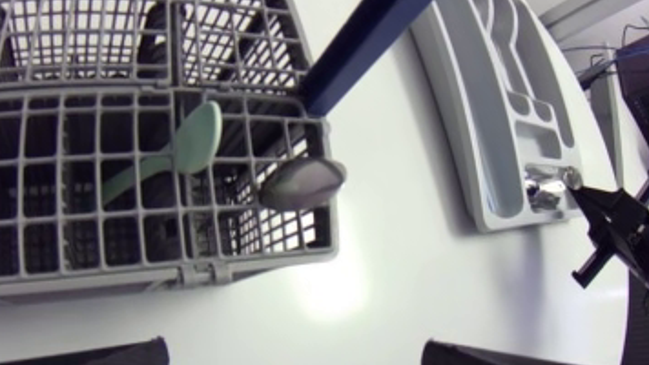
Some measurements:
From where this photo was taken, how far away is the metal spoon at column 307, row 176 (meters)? 0.151 m.
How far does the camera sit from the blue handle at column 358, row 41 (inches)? 5.5 in.
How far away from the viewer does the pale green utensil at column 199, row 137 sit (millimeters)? 137 mm.
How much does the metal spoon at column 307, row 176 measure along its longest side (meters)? 0.031 m.
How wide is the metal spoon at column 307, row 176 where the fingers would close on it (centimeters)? 2.0 cm.
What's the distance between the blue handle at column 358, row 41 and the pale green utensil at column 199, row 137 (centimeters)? 6.9 cm.
